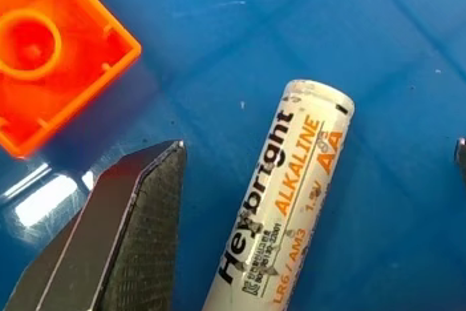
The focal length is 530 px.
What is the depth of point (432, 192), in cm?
11.1
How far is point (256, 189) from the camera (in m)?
0.104
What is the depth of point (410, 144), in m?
0.115
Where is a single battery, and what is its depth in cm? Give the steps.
Position in the image: (278, 215)
Edges: (242, 203), (314, 229)
Span in pixels = sqrt((314 - 242)^2 + (229 - 203)^2) = 77 px
Actual span: about 1.5 cm
Distance = focal length * actual span / span in pixels = 530 * 1.5 / 77 = 10.3 cm
